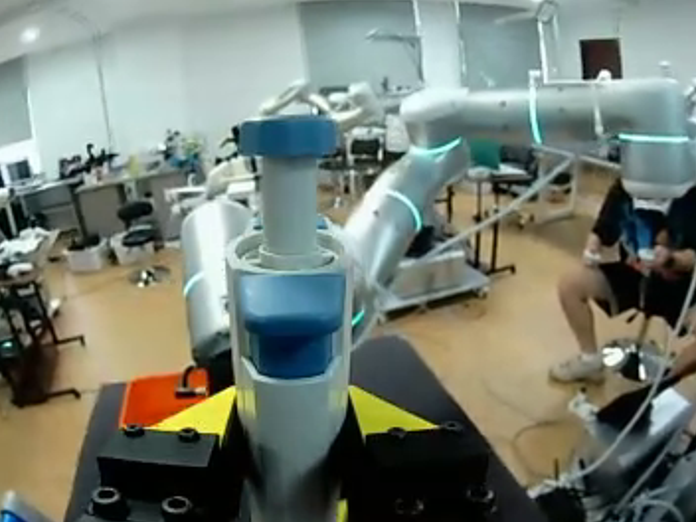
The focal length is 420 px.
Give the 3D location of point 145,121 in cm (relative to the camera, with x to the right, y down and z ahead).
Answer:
(-250.4, -174.2, 460.4)

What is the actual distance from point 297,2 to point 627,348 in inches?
205.51

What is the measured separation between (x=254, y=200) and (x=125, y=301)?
5.149 ft

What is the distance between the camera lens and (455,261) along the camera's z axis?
8.119ft

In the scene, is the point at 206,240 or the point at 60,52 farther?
the point at 60,52

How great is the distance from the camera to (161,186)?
3.806 metres

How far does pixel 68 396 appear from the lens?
1.787 metres

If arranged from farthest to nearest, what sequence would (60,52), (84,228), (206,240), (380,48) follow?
(380,48), (60,52), (84,228), (206,240)

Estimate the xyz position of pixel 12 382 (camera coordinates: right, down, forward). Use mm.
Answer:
(-1751, 701, 1650)

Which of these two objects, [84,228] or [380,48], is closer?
[84,228]

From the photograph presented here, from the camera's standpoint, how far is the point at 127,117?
4512mm

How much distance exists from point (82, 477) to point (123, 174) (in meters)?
3.843

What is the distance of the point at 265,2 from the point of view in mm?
4533

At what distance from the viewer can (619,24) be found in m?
4.678

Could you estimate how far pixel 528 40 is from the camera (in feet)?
19.219

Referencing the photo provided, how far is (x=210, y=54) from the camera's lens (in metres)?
4.584

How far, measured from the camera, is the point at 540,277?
2.752m

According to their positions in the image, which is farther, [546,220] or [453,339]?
[546,220]

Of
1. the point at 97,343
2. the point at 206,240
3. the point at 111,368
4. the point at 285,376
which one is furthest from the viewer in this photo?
the point at 97,343

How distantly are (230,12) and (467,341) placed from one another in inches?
185.57

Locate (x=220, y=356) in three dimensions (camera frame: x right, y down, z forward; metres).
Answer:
(-0.118, 0.092, 0.376)

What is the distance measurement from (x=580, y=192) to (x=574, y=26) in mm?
3313

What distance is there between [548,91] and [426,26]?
5763 millimetres
